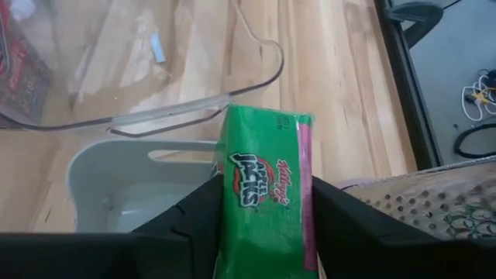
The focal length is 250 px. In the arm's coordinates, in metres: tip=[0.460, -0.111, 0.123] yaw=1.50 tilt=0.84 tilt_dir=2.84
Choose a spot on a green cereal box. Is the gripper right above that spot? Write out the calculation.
Green cereal box: at (264, 201)
Going straight down, the gripper lands at: (270, 184)
Error right in the image ≈ -0.009 m
Error up in the image ≈ -0.012 m
Image right, in the arm's axes = (cos(yaw), sin(yaw)) = (cos(1.50), sin(1.50)) = (0.071, 0.997)
Image up, in the arm's axes = (-sin(yaw), cos(yaw)) = (-0.997, 0.071)
Move = error right × image right + error up × image up = -0.009 × (0.071, 0.997) + (-0.012) × (-0.997, 0.071) = (0.011, -0.010) m
Goal = tip + move = (0.460, -0.111) + (0.011, -0.010) = (0.471, -0.121) m
Length of the move = √(0.011² + (-0.010)²) = 0.015 m
Lined up (within 0.02 m)? 0.015 < 0.02, so yes
